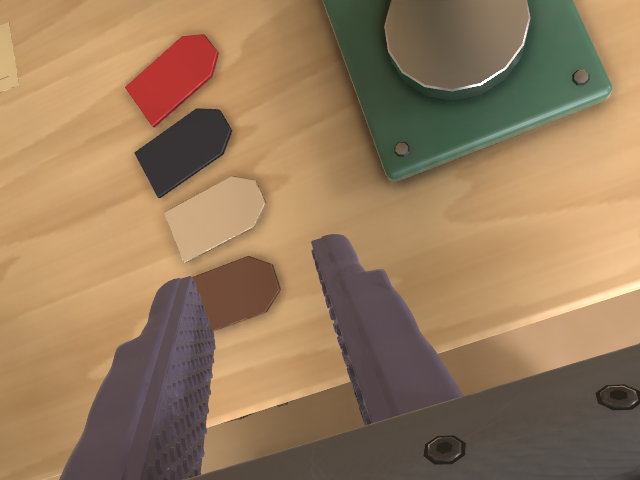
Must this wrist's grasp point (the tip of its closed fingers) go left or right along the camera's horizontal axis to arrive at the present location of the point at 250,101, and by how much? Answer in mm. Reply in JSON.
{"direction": "left", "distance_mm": 31}

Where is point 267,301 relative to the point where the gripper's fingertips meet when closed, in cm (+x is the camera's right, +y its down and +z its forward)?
(-1.7, 2.5, 20.7)

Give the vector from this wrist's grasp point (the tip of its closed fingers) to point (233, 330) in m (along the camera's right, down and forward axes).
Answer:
(-0.041, 0.045, 0.215)

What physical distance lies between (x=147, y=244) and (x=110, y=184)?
5.6 centimetres

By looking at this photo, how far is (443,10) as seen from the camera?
34.9 cm

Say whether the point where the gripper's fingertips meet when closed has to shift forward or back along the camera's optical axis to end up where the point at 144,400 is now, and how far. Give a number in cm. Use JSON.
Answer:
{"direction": "back", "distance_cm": 6.8}

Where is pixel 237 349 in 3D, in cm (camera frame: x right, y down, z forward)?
(-5.6, 7.4, 39.7)

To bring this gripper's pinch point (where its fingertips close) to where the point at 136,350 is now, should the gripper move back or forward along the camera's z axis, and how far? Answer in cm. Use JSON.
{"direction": "back", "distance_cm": 4.7}

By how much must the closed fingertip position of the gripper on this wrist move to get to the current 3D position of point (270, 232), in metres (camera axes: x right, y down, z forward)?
(-0.016, -0.021, 0.216)

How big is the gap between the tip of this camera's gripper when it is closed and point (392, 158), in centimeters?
20.3

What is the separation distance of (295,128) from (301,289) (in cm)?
11.0

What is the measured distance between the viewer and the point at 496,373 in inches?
42.08

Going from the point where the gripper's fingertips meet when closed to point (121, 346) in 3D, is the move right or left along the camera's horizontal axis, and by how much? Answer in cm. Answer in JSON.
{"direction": "left", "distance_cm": 3.0}

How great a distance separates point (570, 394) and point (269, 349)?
332mm

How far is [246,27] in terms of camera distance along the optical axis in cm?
42.1

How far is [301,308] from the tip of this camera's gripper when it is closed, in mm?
207

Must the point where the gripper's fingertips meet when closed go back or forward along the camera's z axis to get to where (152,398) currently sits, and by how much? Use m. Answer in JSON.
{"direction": "back", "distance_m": 0.068}

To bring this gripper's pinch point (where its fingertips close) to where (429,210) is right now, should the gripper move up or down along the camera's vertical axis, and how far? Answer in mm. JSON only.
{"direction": "up", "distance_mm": 35}

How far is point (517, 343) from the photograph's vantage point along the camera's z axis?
3.495 ft

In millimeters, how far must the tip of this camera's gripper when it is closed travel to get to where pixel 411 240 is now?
206
